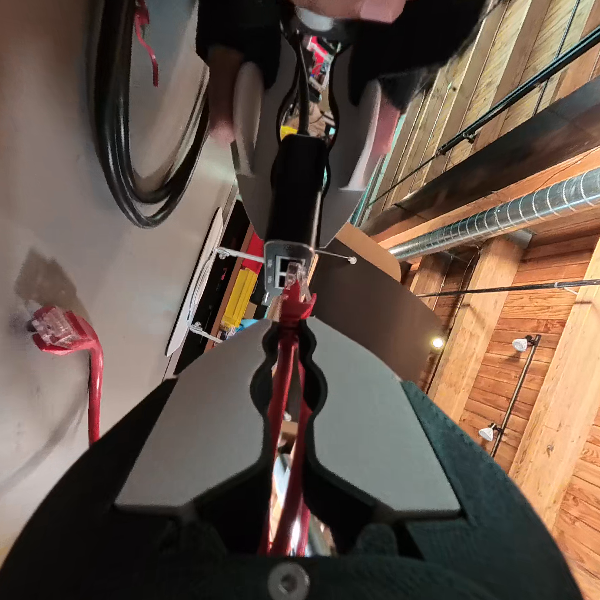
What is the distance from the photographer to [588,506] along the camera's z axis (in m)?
2.236

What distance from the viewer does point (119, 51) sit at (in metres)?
0.102

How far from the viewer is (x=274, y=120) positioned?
17.3 cm

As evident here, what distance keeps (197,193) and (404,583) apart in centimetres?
33.2

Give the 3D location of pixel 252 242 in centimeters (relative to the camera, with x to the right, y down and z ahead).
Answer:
(-25.4, -27.8, 189.4)

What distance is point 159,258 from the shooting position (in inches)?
10.36

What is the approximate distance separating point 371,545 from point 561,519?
3311 mm

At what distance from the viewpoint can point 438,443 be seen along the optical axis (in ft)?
0.248

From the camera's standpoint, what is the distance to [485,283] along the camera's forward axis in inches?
148.00

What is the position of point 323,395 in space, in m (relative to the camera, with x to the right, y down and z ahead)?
(0.006, 0.026, 0.090)

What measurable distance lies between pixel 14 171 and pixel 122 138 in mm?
37

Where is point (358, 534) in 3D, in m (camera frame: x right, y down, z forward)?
(0.012, 0.048, 0.065)

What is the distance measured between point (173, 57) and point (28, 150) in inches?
4.05

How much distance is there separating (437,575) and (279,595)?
24 mm

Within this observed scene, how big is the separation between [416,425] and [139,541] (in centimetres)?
6.2

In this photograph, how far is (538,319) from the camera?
10.851 ft

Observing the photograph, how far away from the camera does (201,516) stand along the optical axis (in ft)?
0.194

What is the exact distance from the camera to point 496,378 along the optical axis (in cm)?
344.1
